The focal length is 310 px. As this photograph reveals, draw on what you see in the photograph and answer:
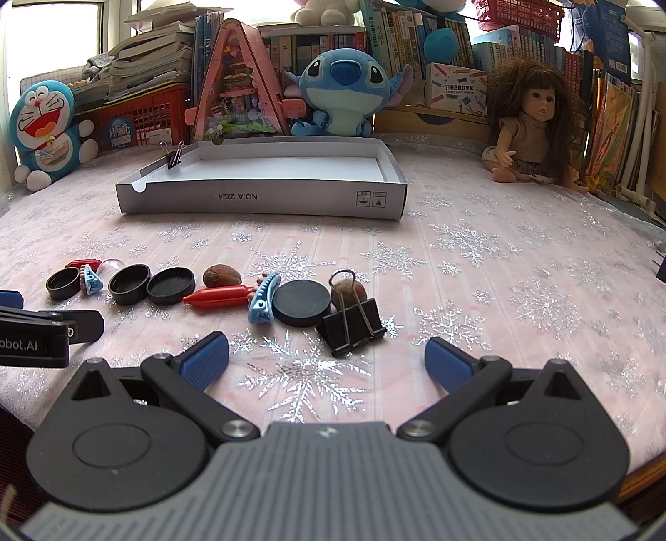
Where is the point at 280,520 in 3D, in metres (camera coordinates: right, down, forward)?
(-0.007, 0.038, 0.034)

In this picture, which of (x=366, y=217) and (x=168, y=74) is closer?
(x=366, y=217)

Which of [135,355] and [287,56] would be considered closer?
[135,355]

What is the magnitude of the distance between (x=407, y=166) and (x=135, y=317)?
40.9 centimetres

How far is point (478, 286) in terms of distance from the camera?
20.2 cm

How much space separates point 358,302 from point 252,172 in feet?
0.959

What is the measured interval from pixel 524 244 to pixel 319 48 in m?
0.531

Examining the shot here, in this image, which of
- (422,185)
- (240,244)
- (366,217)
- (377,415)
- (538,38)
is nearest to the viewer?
(377,415)

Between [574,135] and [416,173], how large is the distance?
13.03 inches

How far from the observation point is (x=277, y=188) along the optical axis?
0.876ft

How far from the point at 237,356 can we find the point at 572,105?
0.612 meters

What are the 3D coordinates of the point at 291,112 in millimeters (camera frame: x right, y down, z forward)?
(-63, -259, 481)

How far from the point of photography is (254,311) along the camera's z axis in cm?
16.0

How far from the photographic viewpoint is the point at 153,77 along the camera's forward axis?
1.556ft

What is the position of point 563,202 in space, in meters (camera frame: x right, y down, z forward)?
(0.354, -0.093, 0.364)

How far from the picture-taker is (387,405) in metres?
0.129

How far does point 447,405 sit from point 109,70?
2.728 feet

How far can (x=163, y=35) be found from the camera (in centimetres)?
42.7

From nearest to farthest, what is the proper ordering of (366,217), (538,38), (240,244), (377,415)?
(377,415)
(240,244)
(366,217)
(538,38)

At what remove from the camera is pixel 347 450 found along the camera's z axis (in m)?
0.050

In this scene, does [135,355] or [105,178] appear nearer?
[135,355]

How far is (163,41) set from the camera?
433 mm

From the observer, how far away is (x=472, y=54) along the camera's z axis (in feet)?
1.631
